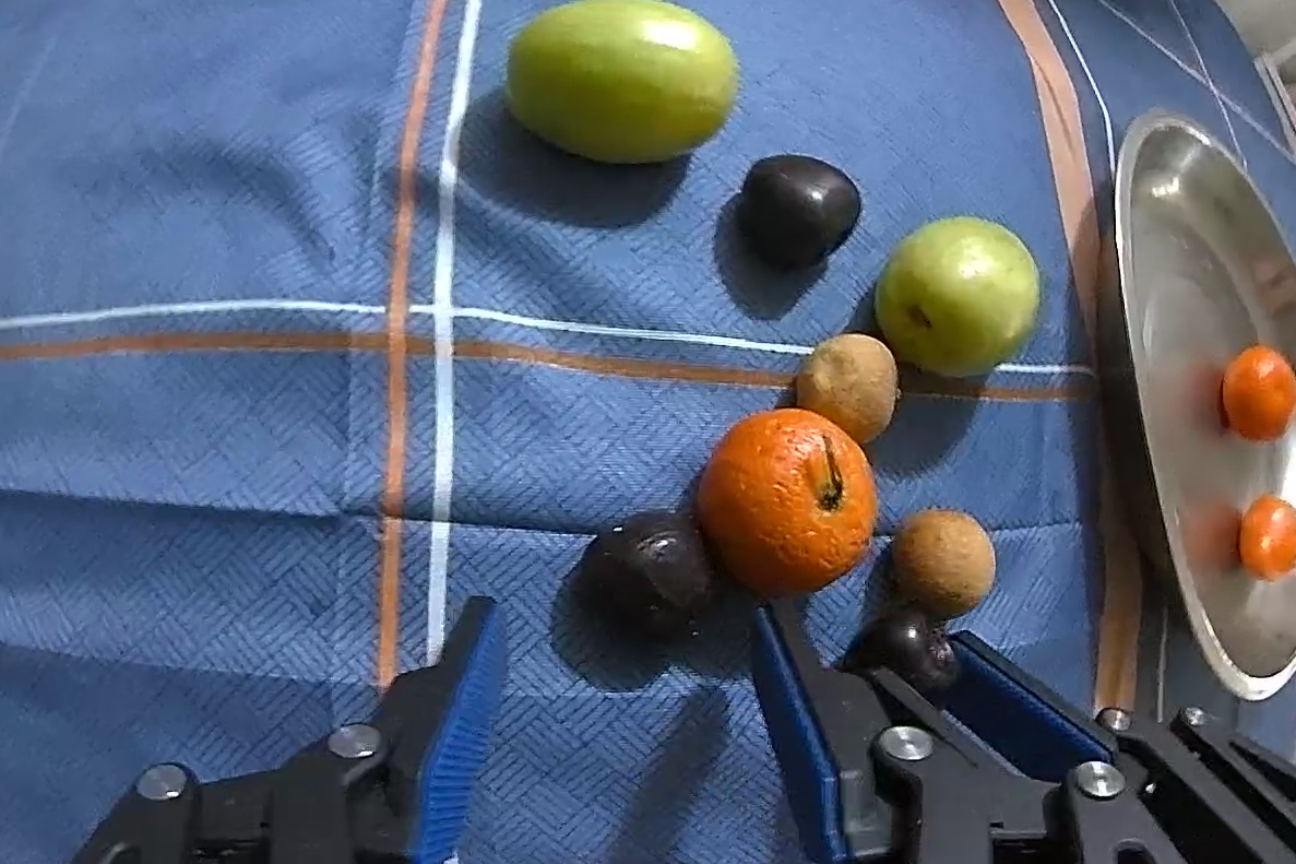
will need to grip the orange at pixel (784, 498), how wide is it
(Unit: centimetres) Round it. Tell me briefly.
Approximately 3 centimetres.

